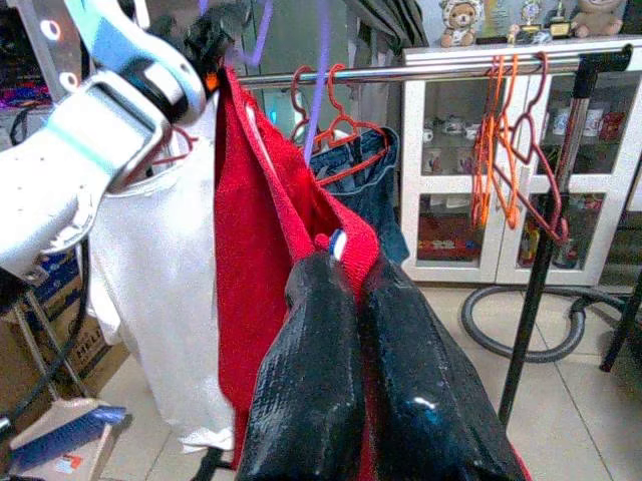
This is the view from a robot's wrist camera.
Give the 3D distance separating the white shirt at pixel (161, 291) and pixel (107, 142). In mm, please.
Somewhere around 578 mm.
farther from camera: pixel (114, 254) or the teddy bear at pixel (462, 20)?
That would be the teddy bear at pixel (462, 20).
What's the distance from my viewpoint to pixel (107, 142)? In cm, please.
Roughly 24.4 cm from the viewpoint.
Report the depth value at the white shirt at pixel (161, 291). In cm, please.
77.1 cm.
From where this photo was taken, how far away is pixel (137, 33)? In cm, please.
Its depth is about 25.9 cm.
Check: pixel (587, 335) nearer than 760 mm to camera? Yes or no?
No
